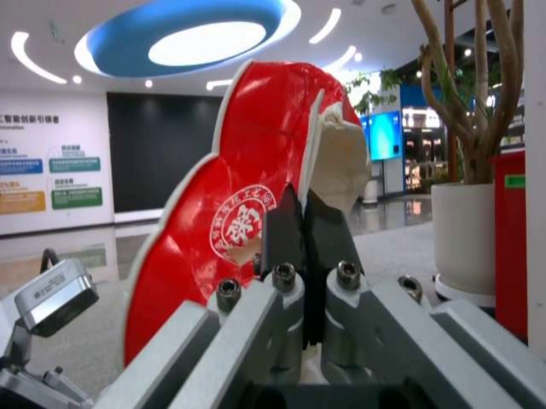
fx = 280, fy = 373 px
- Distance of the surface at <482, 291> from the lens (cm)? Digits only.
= 122.2
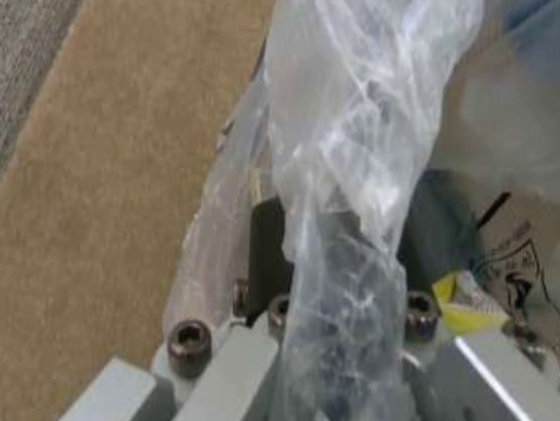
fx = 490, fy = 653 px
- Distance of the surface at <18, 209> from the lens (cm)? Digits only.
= 46.5
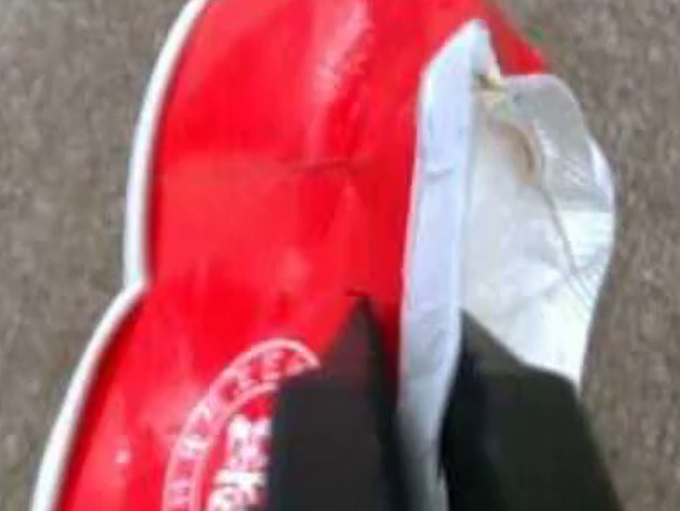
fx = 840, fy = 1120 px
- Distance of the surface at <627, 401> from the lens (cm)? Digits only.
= 16.5
